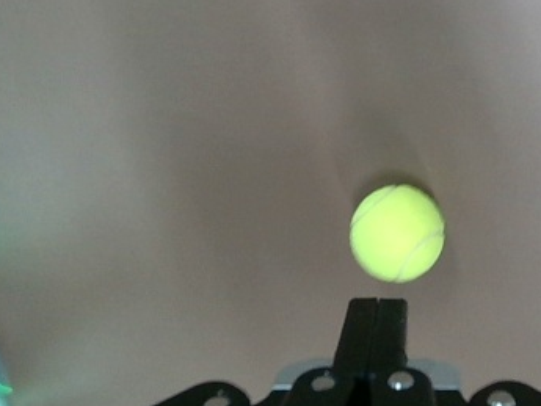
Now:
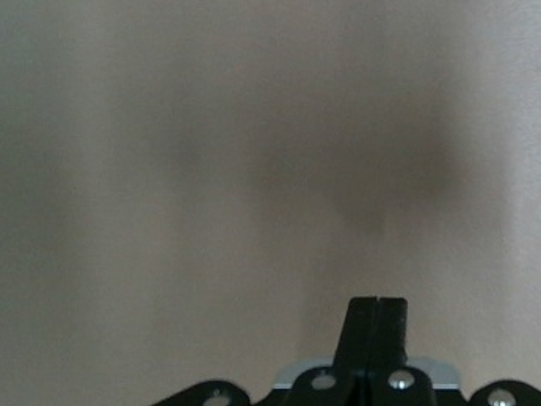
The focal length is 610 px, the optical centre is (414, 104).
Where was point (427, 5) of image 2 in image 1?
out of view
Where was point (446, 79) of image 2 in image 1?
[340, 6]
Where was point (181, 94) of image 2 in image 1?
[244, 60]
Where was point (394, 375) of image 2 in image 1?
on the gripper
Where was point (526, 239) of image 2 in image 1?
[402, 58]
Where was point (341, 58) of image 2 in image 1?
[297, 17]
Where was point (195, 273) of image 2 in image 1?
[280, 132]
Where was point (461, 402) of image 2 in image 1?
on the gripper
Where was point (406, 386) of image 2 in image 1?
on the gripper
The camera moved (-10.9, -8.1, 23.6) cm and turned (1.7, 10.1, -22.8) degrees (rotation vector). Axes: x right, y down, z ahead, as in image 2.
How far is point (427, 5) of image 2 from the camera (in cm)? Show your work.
In image 1: out of view, so can't triangulate
Depth ≈ 19.4 cm
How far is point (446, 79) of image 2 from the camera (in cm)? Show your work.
In image 1: (340, 6)
Lens distortion: small
Corrected for the turn = (340, 6) rotated by (-1.7, -10.1, 22.8) degrees = (273, -22)
Shift in x = 273 - 446 = -173 px
Pixels from centre = 273 - 414 = -141 px
Depth = (focal length · move right - pixels from centre · move ahead) / shift = (610 · (-10.9) - (-141) · 23.6) / (-173) = (-6649 - (-3327.6)) / (-173) = -3321.4 / (-173) = 19.2 cm
